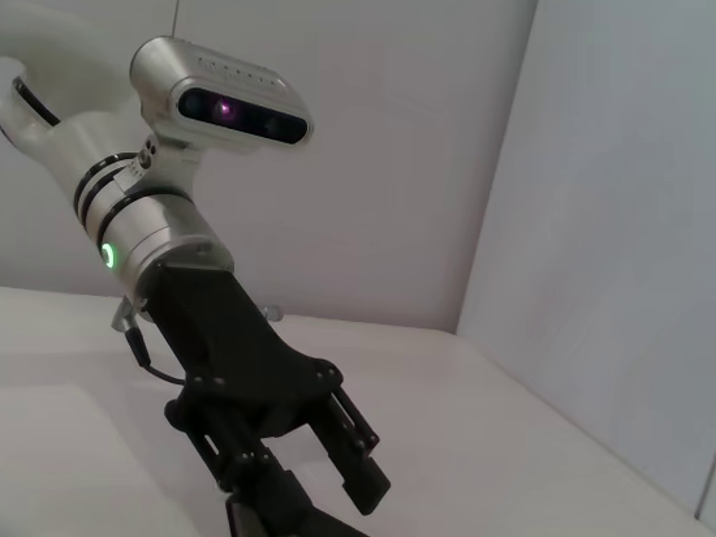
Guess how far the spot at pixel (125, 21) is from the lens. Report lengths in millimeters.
about 736 millimeters
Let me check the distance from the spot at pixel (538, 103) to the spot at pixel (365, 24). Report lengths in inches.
about 7.7 inches
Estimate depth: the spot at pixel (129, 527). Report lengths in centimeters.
about 43.5 centimeters
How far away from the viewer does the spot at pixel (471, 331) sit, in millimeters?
about 880 millimeters
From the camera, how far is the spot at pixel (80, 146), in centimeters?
about 40.8 centimeters
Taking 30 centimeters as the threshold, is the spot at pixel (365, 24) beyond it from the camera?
yes
